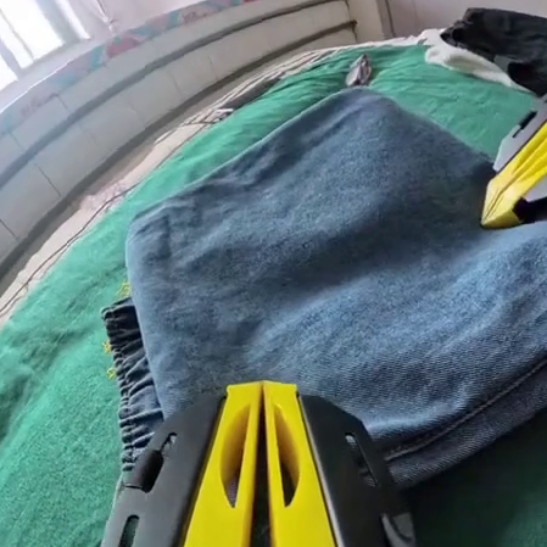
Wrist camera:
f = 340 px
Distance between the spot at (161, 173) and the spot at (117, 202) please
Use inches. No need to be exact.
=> 5
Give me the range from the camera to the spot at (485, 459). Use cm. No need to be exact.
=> 16
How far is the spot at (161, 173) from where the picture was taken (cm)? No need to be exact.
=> 63
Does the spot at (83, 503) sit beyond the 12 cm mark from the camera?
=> yep
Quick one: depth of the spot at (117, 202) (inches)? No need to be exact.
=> 27
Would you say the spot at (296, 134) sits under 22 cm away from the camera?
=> nope
